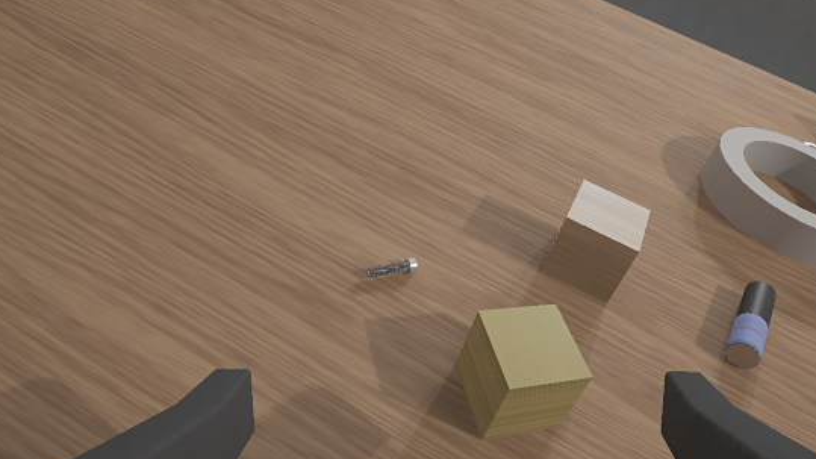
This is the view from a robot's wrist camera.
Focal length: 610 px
Operator: How far is the block at [597, 241] from the end of the gripper fingers? A rough figure will do.
Robot: around 12 cm
Operator: How far left/right, up/down and in/out from the fingertips is the bolt at [392, 268]? A rough figure will do.
Robot: left by 3 cm; up by 1 cm; forward by 10 cm
Operator: Where is the battery at [751, 326] left-right relative to the gripper fingers, and how far? A rough figure will do.
Robot: right by 13 cm
Operator: Quick check: the block at [521, 370] or pixel [494, 135], which is closer to the claw?
Robot: the block at [521, 370]
